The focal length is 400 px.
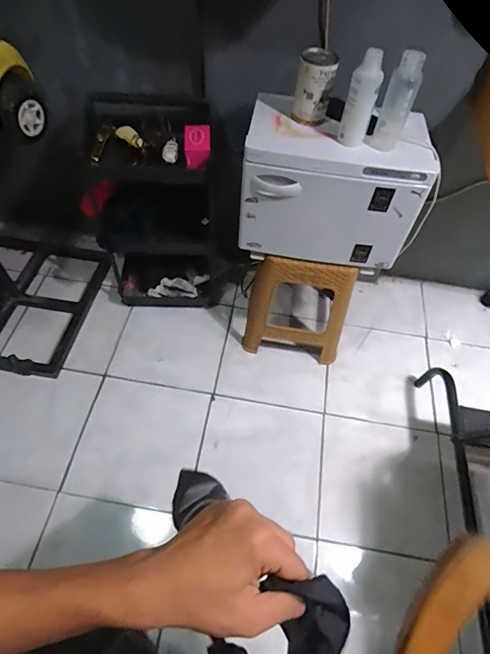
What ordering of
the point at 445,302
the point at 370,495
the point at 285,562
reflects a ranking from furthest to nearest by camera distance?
1. the point at 445,302
2. the point at 370,495
3. the point at 285,562

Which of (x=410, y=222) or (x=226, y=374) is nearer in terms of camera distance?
(x=410, y=222)

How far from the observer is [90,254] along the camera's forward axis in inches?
67.29

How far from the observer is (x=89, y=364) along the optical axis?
1.463m

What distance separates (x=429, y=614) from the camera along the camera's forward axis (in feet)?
1.064

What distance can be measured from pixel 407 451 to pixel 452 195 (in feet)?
3.008

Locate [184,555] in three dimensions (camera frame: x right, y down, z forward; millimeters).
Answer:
(-41, 156, 272)

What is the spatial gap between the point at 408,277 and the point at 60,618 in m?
1.774

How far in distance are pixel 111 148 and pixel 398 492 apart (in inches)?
55.26

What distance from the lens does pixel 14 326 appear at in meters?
1.533

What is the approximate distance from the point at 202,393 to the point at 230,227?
59.8 cm

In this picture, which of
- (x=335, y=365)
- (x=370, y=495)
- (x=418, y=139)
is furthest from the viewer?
(x=335, y=365)

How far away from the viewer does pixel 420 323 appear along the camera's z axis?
5.410 ft

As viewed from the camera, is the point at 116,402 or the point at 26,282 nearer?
the point at 116,402

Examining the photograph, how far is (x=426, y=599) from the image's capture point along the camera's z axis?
33.1 cm

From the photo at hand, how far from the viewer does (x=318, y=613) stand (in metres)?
0.276

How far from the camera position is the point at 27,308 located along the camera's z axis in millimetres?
1572

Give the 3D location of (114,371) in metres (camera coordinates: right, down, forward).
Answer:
(-0.473, 0.163, 1.448)

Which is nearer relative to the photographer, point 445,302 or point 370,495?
point 370,495

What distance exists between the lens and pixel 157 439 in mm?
1348

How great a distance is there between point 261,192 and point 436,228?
0.880 metres

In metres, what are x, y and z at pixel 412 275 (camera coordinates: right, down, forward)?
(0.731, -0.226, 1.743)

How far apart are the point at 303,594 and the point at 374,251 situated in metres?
0.974
